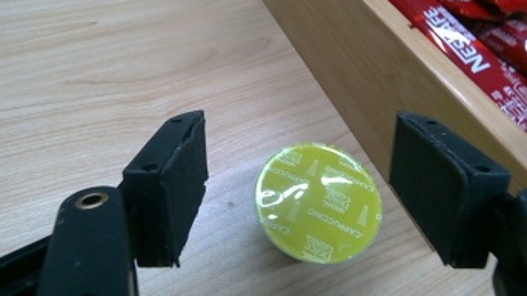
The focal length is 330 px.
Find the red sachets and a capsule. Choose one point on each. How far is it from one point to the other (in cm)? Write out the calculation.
Red sachets: pixel (472, 17), depth ≈ 15.4 cm
Capsule: pixel (318, 203), depth ≈ 13.6 cm
Offset in the image plane ≈ 11.1 cm
Depth offset = 15.4 - 13.6 = 1.8 cm
Straight-line distance = √(offset in the image plane² + depth offset²) = √(11.1² + 1.8²) = 11.2 cm
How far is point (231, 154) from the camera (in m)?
0.190
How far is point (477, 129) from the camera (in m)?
0.121
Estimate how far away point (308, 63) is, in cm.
23.5
